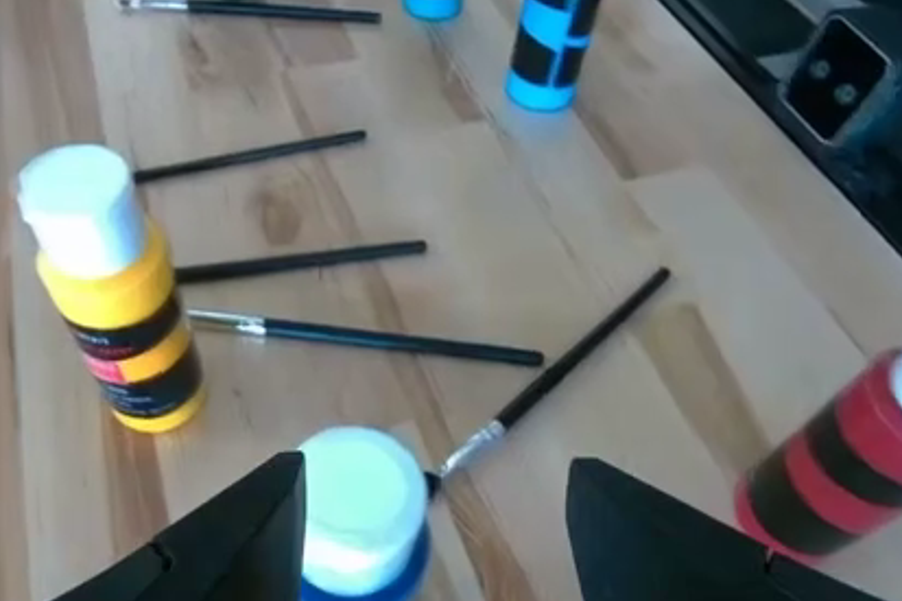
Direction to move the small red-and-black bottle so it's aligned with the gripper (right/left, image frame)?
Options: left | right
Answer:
left
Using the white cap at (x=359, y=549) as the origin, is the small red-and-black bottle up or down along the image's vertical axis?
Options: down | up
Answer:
up
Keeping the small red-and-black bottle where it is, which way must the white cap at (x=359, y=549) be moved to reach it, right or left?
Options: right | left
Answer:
right
